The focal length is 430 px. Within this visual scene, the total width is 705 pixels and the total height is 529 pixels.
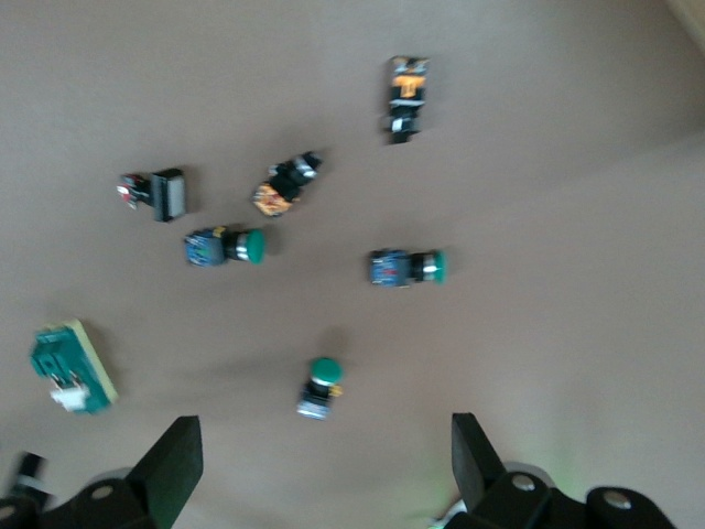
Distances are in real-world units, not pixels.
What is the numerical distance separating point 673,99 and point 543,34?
0.486ft

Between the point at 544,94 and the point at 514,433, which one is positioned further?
the point at 514,433

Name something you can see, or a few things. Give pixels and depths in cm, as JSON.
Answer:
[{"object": "switch", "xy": [71, 369], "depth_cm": 49.5}]

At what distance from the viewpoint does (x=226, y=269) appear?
49.0 cm

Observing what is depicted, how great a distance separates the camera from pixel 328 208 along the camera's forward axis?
0.46m

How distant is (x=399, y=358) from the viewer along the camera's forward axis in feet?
1.77

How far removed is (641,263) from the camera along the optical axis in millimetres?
485

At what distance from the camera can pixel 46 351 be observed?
1.610ft

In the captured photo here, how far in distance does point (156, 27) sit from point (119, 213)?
194mm

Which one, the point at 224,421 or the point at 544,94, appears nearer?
the point at 544,94

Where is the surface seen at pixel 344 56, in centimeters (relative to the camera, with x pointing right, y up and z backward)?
(-1.0, 19.7, -39.9)

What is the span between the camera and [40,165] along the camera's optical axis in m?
0.44

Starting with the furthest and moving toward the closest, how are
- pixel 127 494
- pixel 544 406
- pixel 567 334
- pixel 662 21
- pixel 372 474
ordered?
pixel 372 474 → pixel 544 406 → pixel 567 334 → pixel 662 21 → pixel 127 494

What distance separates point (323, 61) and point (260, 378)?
0.38 meters

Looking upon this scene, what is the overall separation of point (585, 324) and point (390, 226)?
273 mm

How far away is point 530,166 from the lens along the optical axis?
441 mm

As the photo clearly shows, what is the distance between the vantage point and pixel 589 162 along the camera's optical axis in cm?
43.9

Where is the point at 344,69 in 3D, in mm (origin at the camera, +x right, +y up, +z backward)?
(-10, 187, -404)
